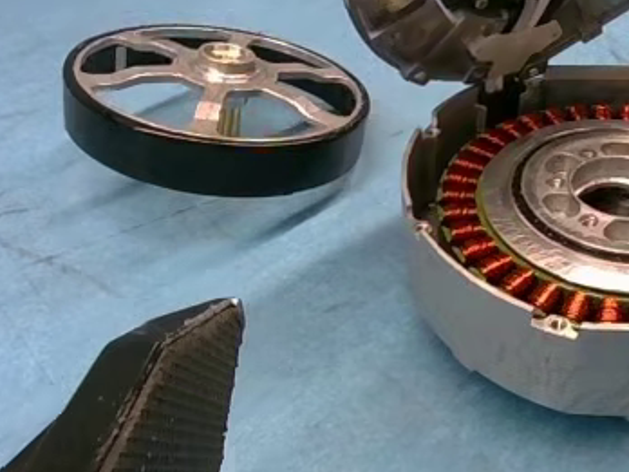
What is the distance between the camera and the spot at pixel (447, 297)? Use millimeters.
132 millimeters
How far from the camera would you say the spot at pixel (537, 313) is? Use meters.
0.117 meters
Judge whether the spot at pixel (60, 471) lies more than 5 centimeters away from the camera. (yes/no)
Yes
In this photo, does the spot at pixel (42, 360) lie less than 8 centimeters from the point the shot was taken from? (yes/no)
No
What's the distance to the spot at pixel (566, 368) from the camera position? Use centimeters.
11.8 centimeters
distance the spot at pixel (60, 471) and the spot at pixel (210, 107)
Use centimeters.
12.7 centimeters
